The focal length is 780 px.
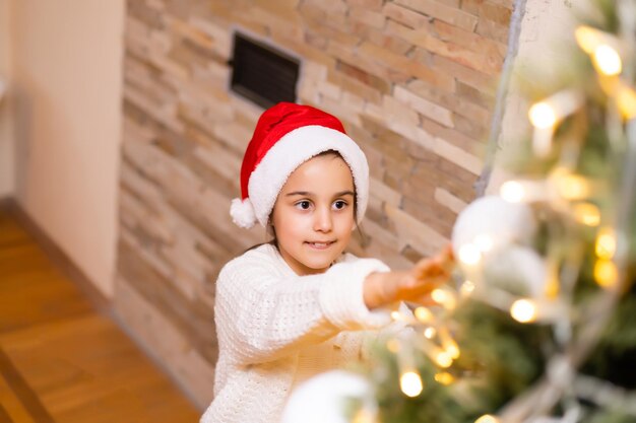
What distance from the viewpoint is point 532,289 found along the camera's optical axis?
651 mm

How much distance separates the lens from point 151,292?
270 cm

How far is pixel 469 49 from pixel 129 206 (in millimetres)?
1593

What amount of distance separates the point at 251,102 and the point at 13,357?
1280 mm

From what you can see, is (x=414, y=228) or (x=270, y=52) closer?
(x=414, y=228)

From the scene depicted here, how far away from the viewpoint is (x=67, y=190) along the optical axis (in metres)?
3.18

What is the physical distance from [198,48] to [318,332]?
4.66ft

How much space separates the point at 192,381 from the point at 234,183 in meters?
0.74

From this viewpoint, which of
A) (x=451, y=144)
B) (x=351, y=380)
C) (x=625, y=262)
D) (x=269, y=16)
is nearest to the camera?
(x=625, y=262)

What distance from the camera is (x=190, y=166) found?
2.39 m

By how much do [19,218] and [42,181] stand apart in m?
0.28

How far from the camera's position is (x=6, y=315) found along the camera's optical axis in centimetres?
286

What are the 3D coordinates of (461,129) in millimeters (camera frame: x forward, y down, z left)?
(1540, -161, -282)

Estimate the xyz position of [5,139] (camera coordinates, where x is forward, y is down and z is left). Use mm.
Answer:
(3582, -329, 1426)

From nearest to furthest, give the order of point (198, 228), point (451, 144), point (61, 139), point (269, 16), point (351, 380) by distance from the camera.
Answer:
point (351, 380) → point (451, 144) → point (269, 16) → point (198, 228) → point (61, 139)

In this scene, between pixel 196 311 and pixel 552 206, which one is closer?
pixel 552 206

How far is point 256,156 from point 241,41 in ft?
2.73

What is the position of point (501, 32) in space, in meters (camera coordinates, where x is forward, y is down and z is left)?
(1.43, -0.32, -0.33)

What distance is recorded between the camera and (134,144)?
264cm

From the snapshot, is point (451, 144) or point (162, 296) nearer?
point (451, 144)

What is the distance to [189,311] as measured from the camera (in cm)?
249

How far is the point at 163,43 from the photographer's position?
2398 mm

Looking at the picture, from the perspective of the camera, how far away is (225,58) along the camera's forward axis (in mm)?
2150
